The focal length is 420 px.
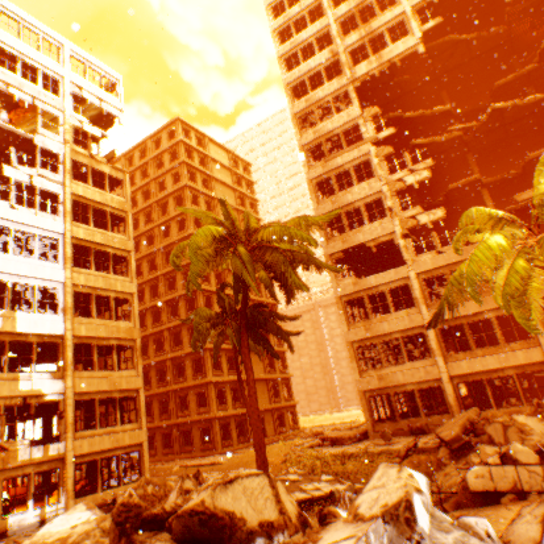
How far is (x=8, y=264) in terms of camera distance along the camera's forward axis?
2036cm

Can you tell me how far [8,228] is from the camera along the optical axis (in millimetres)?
21045

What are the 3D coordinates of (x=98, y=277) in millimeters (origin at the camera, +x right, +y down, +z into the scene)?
(-10738, 281, 24972)

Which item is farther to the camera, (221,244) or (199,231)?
(221,244)

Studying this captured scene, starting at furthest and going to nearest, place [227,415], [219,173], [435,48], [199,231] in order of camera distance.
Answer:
[219,173], [227,415], [435,48], [199,231]

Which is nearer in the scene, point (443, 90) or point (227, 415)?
point (443, 90)

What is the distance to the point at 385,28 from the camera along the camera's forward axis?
3026 centimetres

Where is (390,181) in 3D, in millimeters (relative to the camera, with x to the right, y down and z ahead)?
(7634, -6059, 28287)

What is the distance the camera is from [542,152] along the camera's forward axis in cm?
2874

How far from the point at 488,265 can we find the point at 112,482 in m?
23.9

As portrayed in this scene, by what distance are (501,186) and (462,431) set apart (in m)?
20.9

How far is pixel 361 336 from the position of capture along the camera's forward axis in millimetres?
27548

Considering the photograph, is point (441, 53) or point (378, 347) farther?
point (441, 53)

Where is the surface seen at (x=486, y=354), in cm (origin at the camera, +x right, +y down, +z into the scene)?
(1129, 433, 2404)

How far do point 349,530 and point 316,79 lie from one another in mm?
34650

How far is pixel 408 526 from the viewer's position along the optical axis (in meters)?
5.90

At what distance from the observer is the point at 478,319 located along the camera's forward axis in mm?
24491

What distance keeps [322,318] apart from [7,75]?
63.4m

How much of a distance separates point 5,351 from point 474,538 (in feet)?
66.8

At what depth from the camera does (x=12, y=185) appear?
2190cm

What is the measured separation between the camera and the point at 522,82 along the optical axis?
101 feet

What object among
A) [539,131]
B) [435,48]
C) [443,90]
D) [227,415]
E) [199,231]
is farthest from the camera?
[227,415]

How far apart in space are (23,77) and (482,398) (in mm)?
38372
